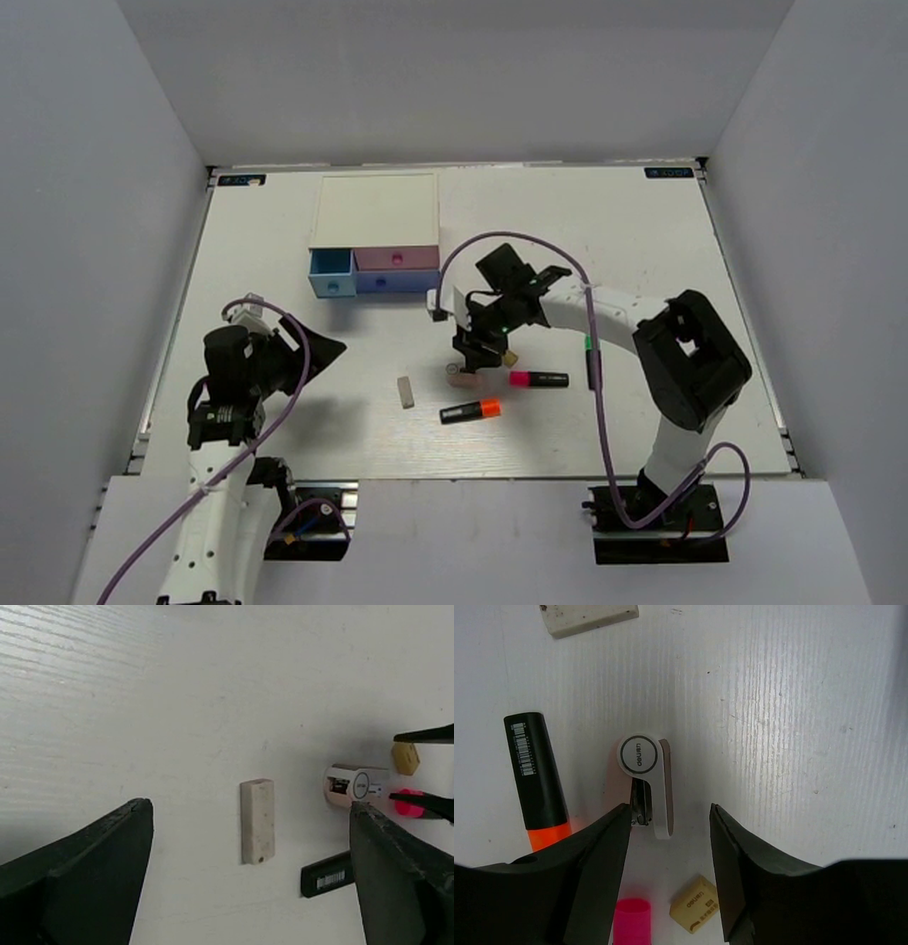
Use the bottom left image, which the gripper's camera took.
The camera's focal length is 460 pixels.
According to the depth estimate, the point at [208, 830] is 0.284 meters from the camera.
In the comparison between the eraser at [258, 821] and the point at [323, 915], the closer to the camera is the eraser at [258, 821].
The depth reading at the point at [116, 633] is 0.230 meters.
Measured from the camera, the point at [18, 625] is 0.202 meters away.
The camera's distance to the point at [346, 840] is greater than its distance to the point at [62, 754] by 0.163 meters.
